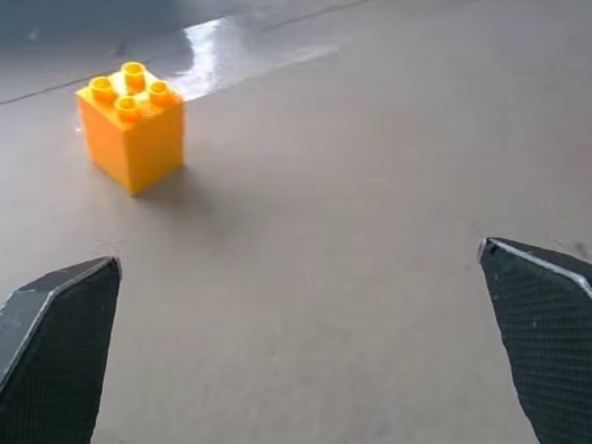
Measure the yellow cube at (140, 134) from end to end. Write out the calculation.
Actual span ≈ 4.6 cm
Opposite edges: (103, 77), (166, 173)
Apparent span = √((166 − 103)² + (173 − 77)²) = 115 px
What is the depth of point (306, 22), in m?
0.314
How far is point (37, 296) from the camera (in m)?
0.074
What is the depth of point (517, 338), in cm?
9.0
